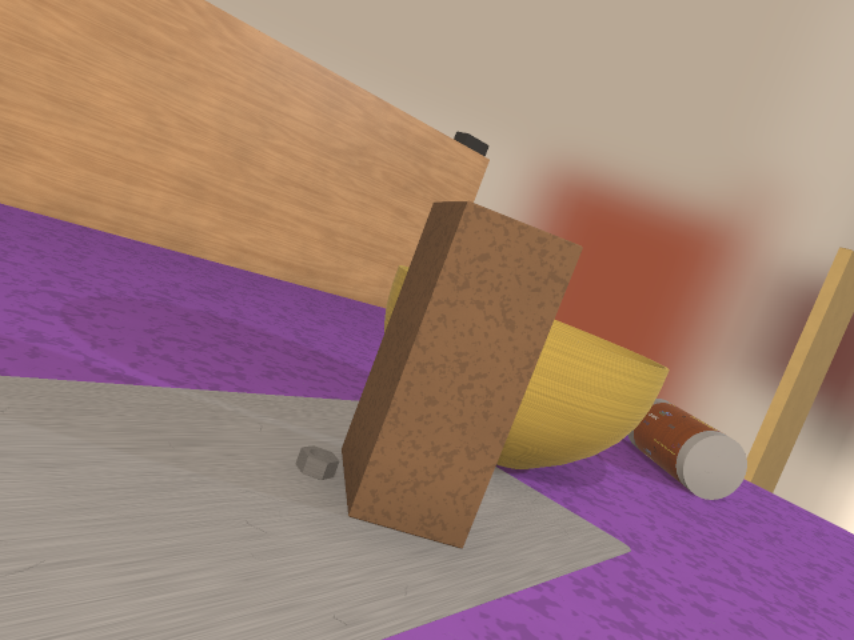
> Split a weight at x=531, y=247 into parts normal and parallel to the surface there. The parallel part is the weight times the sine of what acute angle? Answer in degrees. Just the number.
90
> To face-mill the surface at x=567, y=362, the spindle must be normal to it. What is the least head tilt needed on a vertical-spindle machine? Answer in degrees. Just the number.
88
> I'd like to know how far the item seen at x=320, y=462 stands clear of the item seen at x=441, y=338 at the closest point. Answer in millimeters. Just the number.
6
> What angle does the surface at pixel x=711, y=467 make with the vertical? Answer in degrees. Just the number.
0
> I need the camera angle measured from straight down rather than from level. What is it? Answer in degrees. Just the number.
84
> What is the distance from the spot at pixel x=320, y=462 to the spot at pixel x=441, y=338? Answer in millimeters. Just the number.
100
